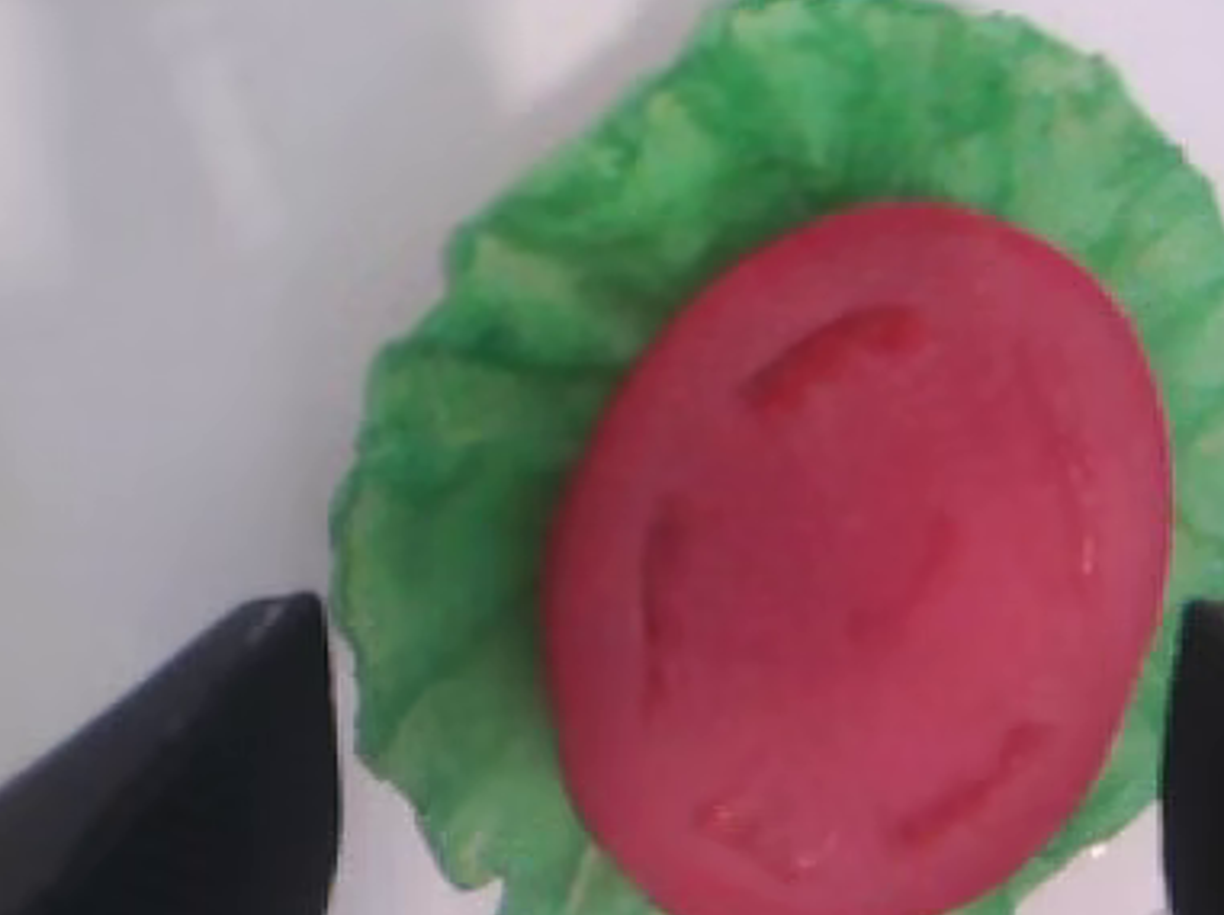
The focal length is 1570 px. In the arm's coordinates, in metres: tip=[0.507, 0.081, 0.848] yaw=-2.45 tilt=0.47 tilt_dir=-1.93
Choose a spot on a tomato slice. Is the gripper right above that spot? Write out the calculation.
Tomato slice: at (856, 569)
Where the gripper would land: (587, 522)
Offset right in the image ≈ 0.028 m
Offset up in the image ≈ -0.007 m
Image right, in the arm's axes = (cos(yaw), sin(yaw)) = (cos(-2.45), sin(-2.45)) = (-0.770, -0.638)
Image up, in the arm's axes = (-sin(yaw), cos(yaw)) = (0.638, -0.770)
Move = offset right × image right + offset up × image up = 0.028 × (-0.770, -0.638) + (-0.007) × (0.638, -0.770) = (-0.026, -0.012) m
Target = tip + move = (0.507, 0.081) + (-0.026, -0.012) = (0.481, 0.069) m
Distance to move = √((-0.026)² + (-0.012)²) = 0.029 m
Lined up (within 0.02 m)? 0.029 ≥ 0.02, so no
